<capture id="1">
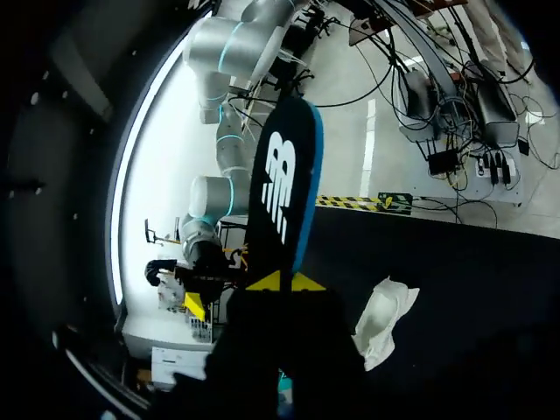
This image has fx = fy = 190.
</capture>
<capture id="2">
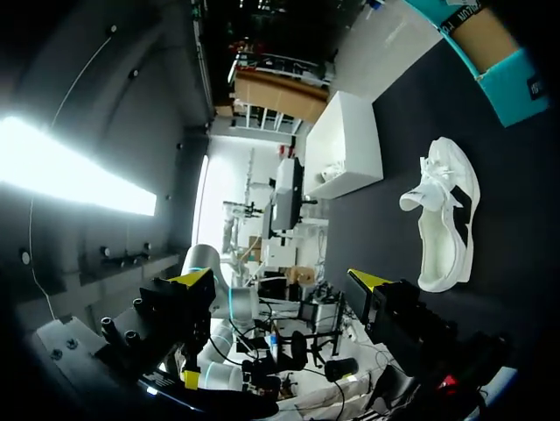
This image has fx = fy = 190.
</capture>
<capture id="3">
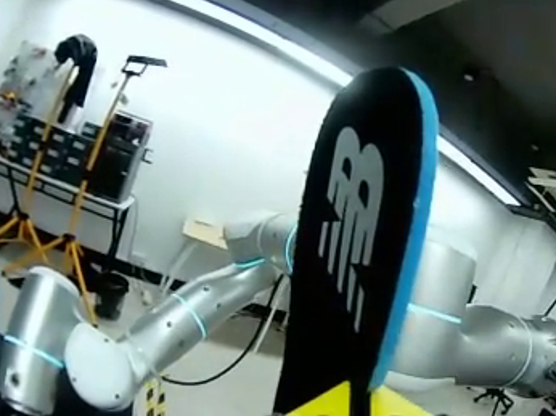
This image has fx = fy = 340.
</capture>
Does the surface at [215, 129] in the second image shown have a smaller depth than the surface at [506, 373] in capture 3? nope
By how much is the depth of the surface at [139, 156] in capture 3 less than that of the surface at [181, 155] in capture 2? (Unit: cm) 173
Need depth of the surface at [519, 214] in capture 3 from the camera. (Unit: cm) 406
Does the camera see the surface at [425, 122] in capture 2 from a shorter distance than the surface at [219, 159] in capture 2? yep
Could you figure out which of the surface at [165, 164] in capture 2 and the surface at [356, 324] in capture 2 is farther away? surface at [165, 164] in capture 2
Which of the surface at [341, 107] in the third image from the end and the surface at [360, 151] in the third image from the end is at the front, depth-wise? surface at [360, 151] in the third image from the end
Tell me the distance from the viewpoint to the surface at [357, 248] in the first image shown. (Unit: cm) 49
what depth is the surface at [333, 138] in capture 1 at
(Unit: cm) 191
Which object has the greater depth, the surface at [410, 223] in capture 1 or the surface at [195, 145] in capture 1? surface at [195, 145] in capture 1
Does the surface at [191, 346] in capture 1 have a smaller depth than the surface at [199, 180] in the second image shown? yep
